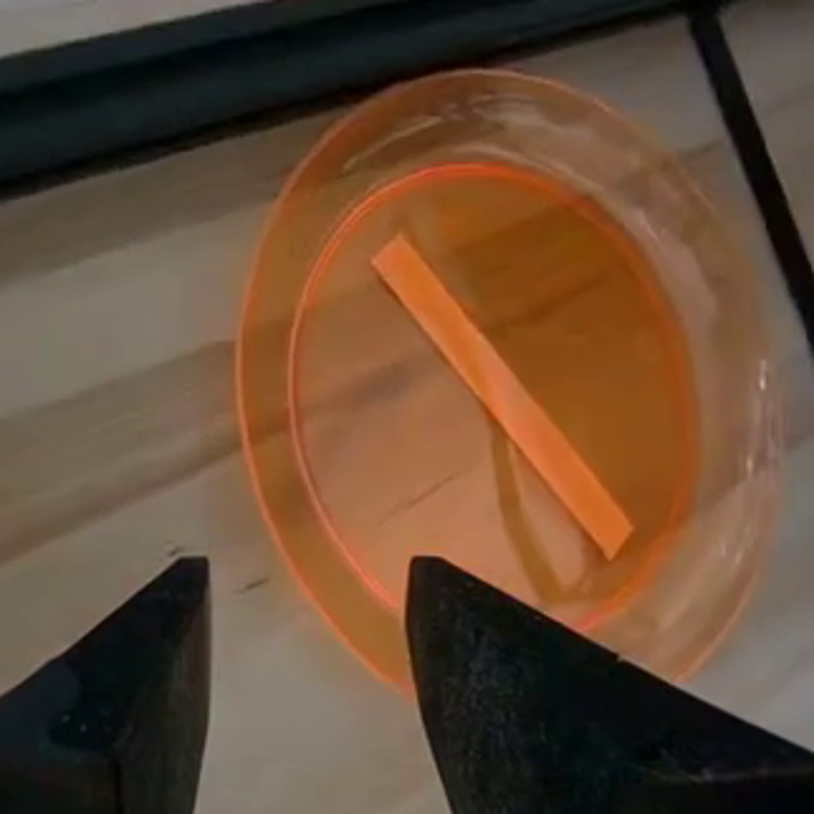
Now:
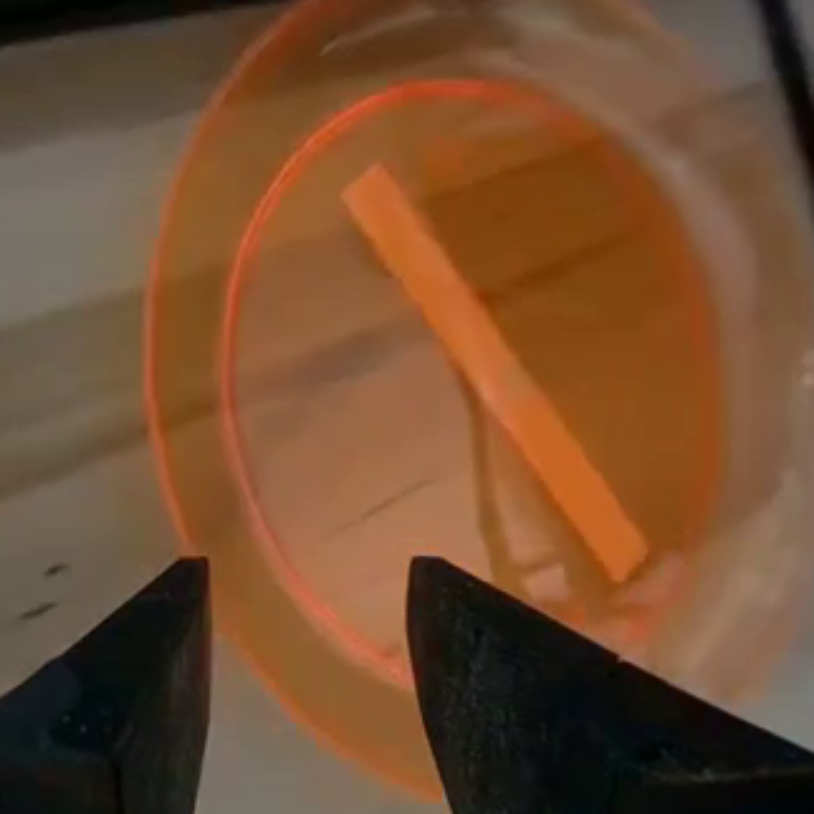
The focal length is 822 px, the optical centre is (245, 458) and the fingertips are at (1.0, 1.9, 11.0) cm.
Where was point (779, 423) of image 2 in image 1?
[742, 424]
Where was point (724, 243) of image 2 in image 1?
[684, 279]
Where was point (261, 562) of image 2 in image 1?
[327, 543]
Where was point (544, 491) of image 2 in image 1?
[545, 484]
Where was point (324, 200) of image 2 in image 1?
[360, 265]
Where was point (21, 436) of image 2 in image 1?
[151, 452]
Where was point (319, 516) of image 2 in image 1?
[370, 509]
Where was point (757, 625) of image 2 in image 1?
[728, 588]
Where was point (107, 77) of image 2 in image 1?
[205, 180]
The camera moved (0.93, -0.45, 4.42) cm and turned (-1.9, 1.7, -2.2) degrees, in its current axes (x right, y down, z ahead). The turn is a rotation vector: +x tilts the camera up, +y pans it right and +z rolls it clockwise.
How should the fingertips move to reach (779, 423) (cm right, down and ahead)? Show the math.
Match in image 1: (742, 424)
Lens distortion: small
With the camera's turn undone = (742, 424) rotated by (1.9, -1.7, 2.2) degrees = (711, 416)
Parallax in x = 711 - 779 = -68 px
Pixels from centre = 711 - 245 = 466 px
Depth = (focal length * move right - pixels from centre * move ahead) / parallax = (822 * 0.93 - 466 * 4.42) / (-68) = (764.46 - 2059.72) / (-68) = -1295.26 / (-68) = 19.0 cm
Right of the camera ~ 12.5 cm
Down from the camera ~ -0.8 cm
Offset = (right, down, depth) - fingertips = (12.5, -0.8, 19.0) - (1.0, 1.9, 11.0) = (11.5, -2.7, 8.0) cm
Would the fingertips close on that exact spot? no
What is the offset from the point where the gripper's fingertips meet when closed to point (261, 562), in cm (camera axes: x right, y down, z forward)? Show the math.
Match in image 1: (327, 543)
Lens distortion: small
With the camera's turn undone = (327, 543) rotated by (1.9, -1.7, 2.2) degrees = (299, 518)
Parallax in y = 518 - 562 = -44 px
Pixels from centre = 518 - 458 = 60 px
Depth = (focal length * move down - pixels from centre * move ahead) / parallax = (822 * (-0.45) - 60 * 4.42) / (-44) = (-369.9 - 265.2) / (-44) = -635.1 / (-44) = 14.4 cm
Right of the camera = (x - centre x) * depth / focal length = (261 - 245) * 14.4 / 822 = 0.3 cm
Down from the camera = (y - centre y) * depth / focal length = (562 - 458) * 14.4 / 822 = 1.8 cm
Offset = (right, down, depth) - fingertips = (0.3, 1.8, 14.4) - (1.0, 1.9, 11.0) = (-0.7, -0.1, 3.4) cm
Would the fingertips close on that exact spot? no
